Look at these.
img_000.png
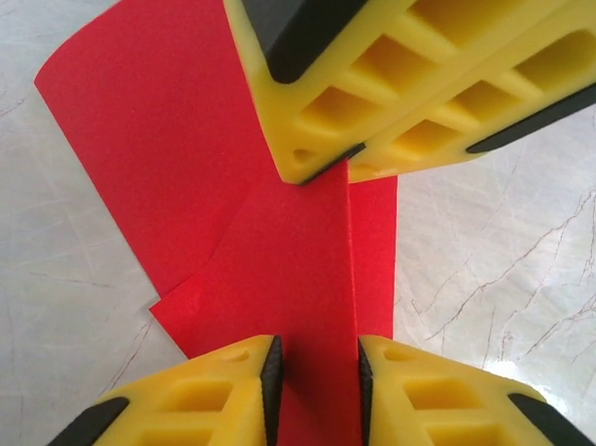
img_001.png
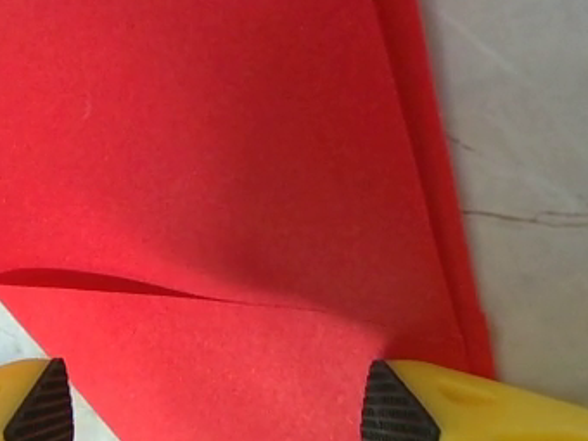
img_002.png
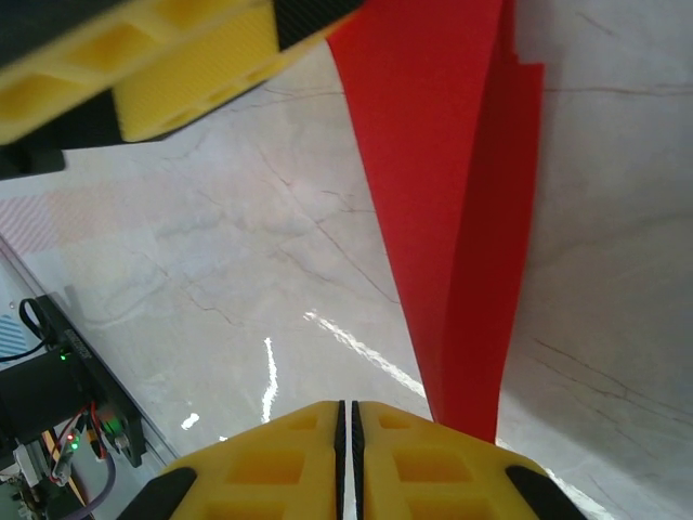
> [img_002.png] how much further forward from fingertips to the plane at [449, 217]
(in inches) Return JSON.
{"value_in": 0.7}
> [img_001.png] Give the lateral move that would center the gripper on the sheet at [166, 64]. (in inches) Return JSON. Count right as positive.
{"right_in": -0.3}
